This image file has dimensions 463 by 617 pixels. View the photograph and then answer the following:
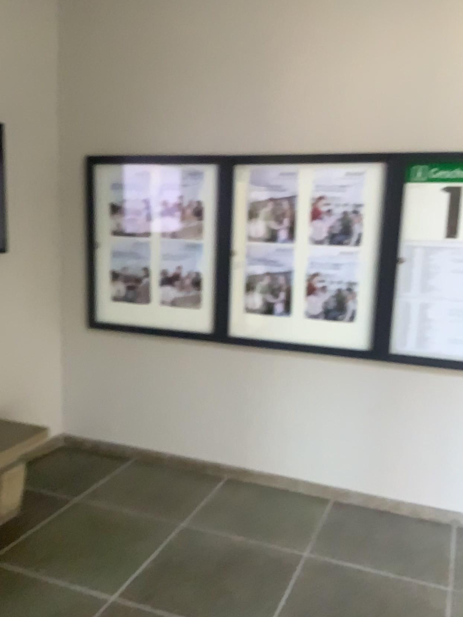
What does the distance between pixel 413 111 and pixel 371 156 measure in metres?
0.30

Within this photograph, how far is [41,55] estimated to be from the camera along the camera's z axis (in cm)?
378

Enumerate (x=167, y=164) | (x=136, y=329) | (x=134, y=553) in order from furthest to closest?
(x=136, y=329)
(x=167, y=164)
(x=134, y=553)

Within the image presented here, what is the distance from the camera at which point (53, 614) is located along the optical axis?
8.00 ft

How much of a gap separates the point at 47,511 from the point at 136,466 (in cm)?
74

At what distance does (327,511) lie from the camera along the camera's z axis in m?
3.41

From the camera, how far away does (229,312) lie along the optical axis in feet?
12.1

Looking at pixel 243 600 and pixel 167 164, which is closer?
pixel 243 600

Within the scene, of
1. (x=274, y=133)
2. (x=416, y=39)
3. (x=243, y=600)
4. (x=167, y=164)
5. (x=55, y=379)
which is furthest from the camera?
(x=55, y=379)

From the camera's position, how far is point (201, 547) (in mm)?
2982

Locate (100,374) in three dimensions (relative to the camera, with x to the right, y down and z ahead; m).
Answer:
(-0.90, 0.45, 4.12)

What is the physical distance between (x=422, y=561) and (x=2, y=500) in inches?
84.7

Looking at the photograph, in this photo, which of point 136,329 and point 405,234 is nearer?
point 405,234

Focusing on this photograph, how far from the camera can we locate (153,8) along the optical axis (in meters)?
3.66

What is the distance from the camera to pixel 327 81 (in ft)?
10.9

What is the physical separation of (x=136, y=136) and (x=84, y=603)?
265 cm

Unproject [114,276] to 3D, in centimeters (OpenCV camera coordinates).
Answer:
(-78, -21, 399)

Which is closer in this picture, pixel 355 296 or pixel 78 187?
pixel 355 296

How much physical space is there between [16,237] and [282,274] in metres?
1.64

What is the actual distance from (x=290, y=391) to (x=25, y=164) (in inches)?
84.4

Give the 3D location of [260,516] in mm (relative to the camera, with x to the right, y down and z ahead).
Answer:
(157, 1151, 3306)

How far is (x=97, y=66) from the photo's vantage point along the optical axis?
382 cm

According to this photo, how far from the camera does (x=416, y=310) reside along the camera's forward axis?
10.9 feet
